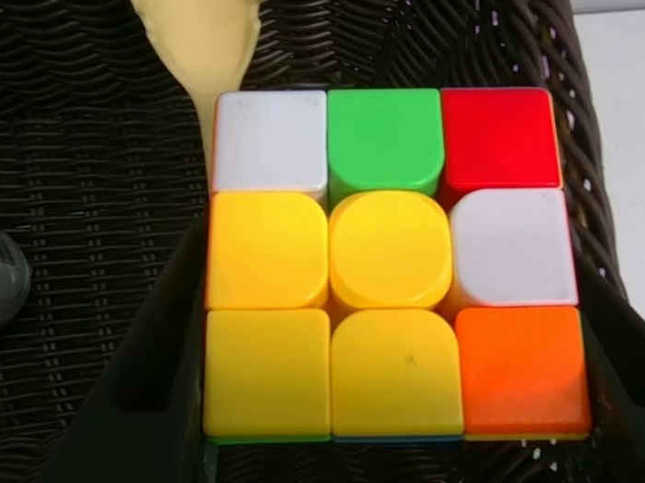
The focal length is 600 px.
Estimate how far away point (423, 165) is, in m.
0.103
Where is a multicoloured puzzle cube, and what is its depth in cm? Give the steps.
Pixel: (392, 323)
Opposite edges: (208, 267), (572, 263)
Size in pixels = sqrt((572 - 208)**2 + (267 - 263)**2) = 364 px
Physical size ~ 6.1 cm
Depth = focal length * physical size / size in pixels = 600 * 6.1 / 364 = 10.1 cm
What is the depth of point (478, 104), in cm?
10.7
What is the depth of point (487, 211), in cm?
10.2
